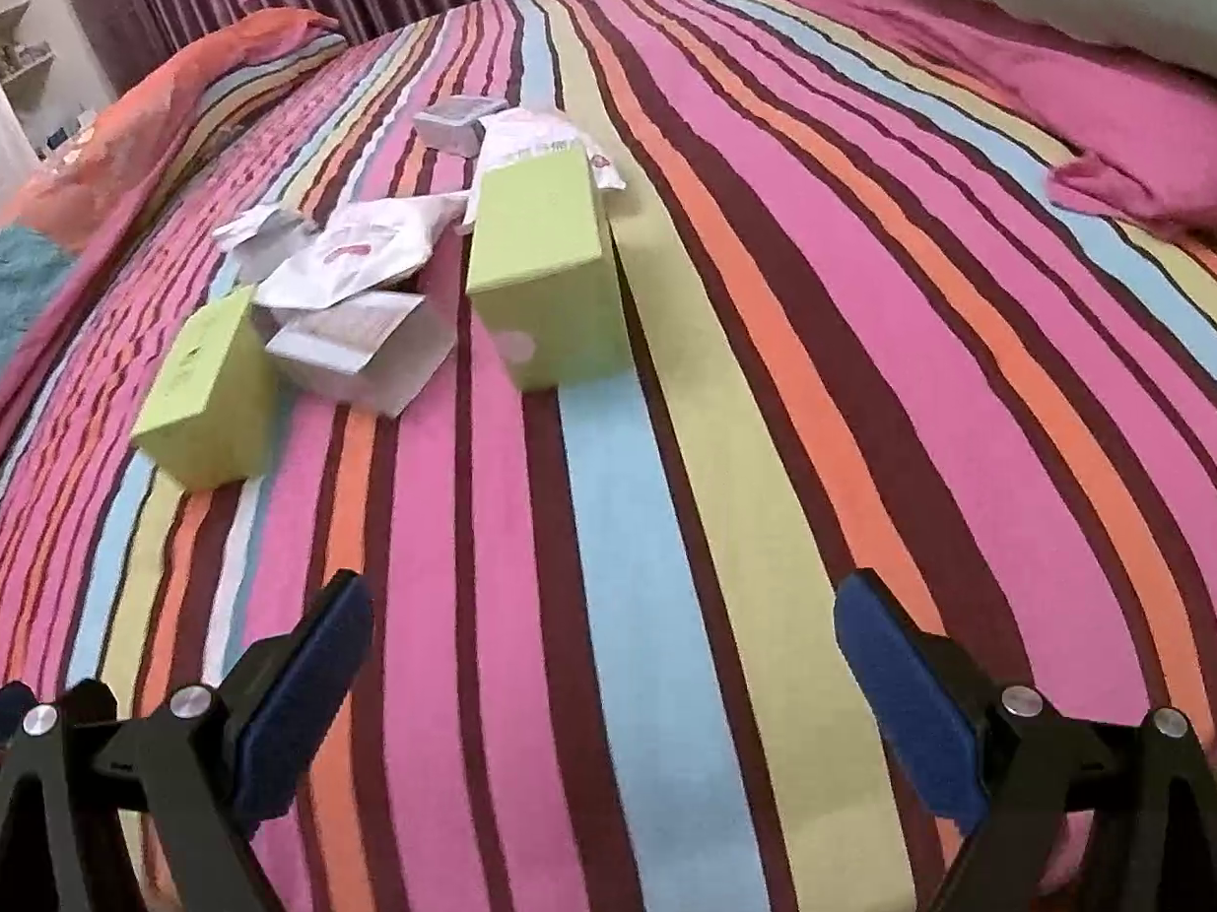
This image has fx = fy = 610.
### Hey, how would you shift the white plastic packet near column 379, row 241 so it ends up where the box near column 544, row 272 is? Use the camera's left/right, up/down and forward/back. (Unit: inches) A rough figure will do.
4 right; 1 down; 3 back

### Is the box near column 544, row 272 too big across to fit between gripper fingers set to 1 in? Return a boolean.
True

